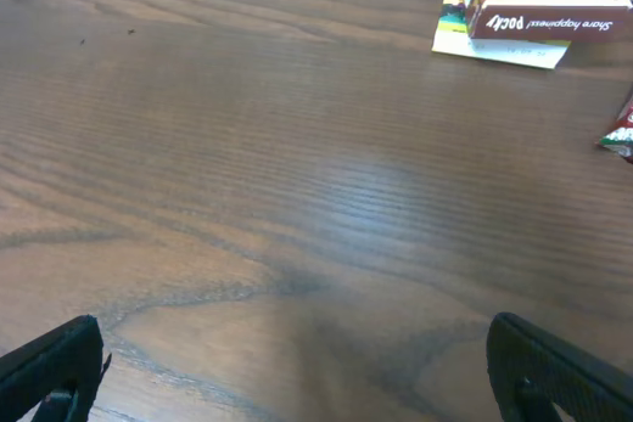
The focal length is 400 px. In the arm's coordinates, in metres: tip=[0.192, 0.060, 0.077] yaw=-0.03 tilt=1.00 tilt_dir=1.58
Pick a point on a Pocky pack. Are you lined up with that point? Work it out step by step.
Pocky pack: pixel (536, 23)
Going straight down, the gripper lands at: (301, 392)
Gap right in the image ≈ 0.147 m
Gap up in the image ≈ 0.198 m
Image right, in the arm's axes = (cos(yaw), sin(yaw)) = (cos(-0.03), sin(-0.03)) = (1.000, -0.030)
Image up, in the arm's axes = (-sin(yaw), cos(yaw)) = (0.030, 1.000)
Move = gap right × image right + gap up × image up = 0.147 × (1.000, -0.030) + 0.198 × (0.030, 1.000) = (0.153, 0.194) m
New position = tip + move = (0.192, 0.060) + (0.153, 0.194) = (0.345, 0.254) m
Length of the move = √(0.153² + 0.194²) = 0.247 m
Lined up (within 0.02 m)? 0.247 ≥ 0.02, so no
